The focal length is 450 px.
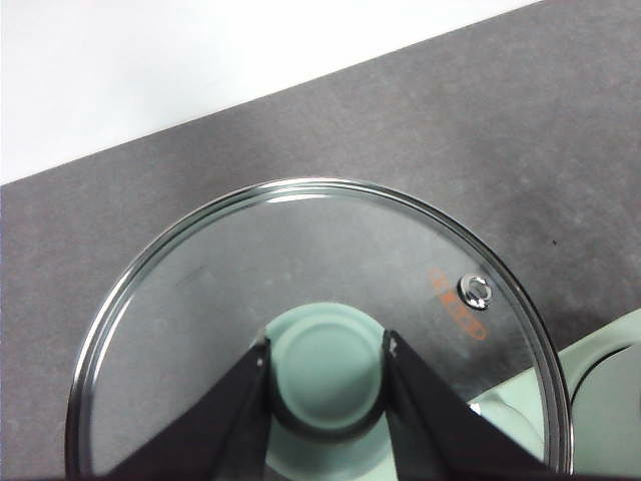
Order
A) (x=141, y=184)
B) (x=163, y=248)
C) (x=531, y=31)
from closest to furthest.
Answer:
(x=163, y=248)
(x=141, y=184)
(x=531, y=31)

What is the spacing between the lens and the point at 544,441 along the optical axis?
144 millimetres

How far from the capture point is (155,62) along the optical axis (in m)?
0.418

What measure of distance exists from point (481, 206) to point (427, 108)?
0.136 meters

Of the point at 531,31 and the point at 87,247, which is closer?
the point at 87,247

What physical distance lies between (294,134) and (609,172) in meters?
0.332

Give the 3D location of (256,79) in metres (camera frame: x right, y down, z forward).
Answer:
(-0.077, -0.175, 0.493)

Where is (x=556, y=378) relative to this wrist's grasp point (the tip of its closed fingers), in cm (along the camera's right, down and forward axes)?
(7.4, 1.6, 2.7)

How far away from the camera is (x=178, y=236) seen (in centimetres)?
16.5

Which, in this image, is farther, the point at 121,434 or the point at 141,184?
the point at 141,184

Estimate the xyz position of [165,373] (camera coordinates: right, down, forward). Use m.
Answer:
(-0.130, 0.106, 0.366)

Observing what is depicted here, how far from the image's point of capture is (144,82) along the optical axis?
42.9 centimetres

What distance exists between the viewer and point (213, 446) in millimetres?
75

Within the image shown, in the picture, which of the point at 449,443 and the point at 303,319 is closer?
the point at 449,443

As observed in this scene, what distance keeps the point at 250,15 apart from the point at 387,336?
400mm

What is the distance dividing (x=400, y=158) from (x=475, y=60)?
17.9 centimetres

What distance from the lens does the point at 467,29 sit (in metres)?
0.577

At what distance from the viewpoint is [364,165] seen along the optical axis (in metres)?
0.477

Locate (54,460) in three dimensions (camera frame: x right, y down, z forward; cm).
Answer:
(-20.6, 16.6, 34.3)

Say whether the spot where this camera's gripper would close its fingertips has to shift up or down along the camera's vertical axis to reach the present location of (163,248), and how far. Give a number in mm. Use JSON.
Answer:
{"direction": "up", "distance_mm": 27}

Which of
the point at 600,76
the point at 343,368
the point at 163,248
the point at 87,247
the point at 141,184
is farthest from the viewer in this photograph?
the point at 600,76

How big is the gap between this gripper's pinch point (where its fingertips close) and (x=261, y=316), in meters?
0.274

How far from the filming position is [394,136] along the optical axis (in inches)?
19.49

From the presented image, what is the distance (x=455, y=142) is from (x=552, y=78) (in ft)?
0.520

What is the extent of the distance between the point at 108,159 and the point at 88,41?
12.9 centimetres

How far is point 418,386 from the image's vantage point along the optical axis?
9.1 centimetres

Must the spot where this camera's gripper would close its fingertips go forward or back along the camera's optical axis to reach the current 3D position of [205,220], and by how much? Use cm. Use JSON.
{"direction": "forward", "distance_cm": 4.5}
